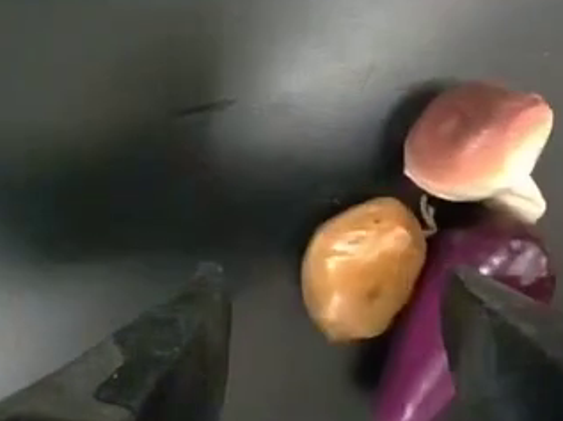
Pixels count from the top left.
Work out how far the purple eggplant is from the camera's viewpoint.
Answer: 0.117 meters
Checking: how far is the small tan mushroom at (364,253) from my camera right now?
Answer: 0.117 meters
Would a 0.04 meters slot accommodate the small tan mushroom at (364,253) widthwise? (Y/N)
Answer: Y
